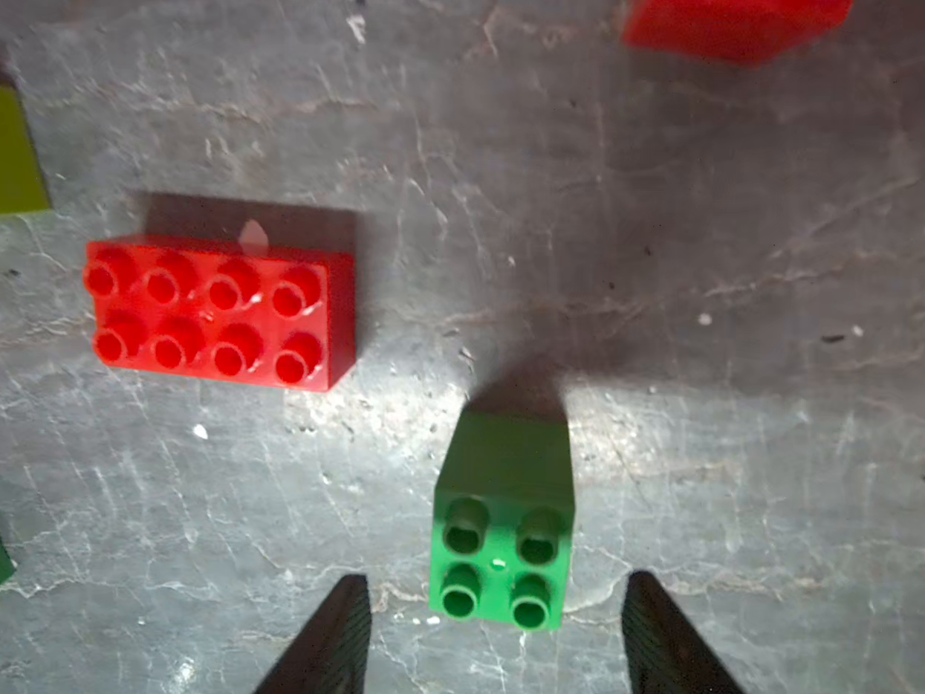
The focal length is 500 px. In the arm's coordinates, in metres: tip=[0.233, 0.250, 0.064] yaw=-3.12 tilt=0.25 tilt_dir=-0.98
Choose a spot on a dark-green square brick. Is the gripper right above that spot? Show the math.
Dark-green square brick: at (498, 559)
Where the gripper would land: (505, 541)
Error right in the image ≈ -0.001 m
Error up in the image ≈ -0.005 m
Image right, in the arm's axes = (cos(yaw), sin(yaw)) = (cos(-3.12), sin(-3.12)) = (-1.000, -0.022)
Image up, in the arm's axes = (-sin(yaw), cos(yaw)) = (0.022, -1.000)
Move = error right × image right + error up × image up = -0.001 × (-1.000, -0.022) + (-0.005) × (0.022, -1.000) = (0.001, 0.005) m
Goal = tip + move = (0.233, 0.250) + (0.001, 0.005) = (0.234, 0.255) m
Length of the move = √(0.001² + 0.005²) = 0.005 m
Lined up (within 0.02 m)? 0.005 < 0.02, so yes
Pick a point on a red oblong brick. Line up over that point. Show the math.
Red oblong brick: at (220, 313)
Where the gripper would land: (505, 541)
Error right in the image ≈ -0.073 m
Error up in the image ≈ 0.044 m
Image right, in the arm's axes = (cos(yaw), sin(yaw)) = (cos(-3.12), sin(-3.12)) = (-1.000, -0.022)
Image up, in the arm's axes = (-sin(yaw), cos(yaw)) = (0.022, -1.000)
Move = error right × image right + error up × image up = -0.073 × (-1.000, -0.022) + 0.044 × (0.022, -1.000) = (0.074, -0.042) m
Goal = tip + move = (0.233, 0.250) + (0.074, -0.042) = (0.307, 0.208) m
Length of the move = √(0.074² + (-0.042)²) = 0.085 m
Lined up to begin with (within 0.02 m)? 0.085 ≥ 0.02, so no
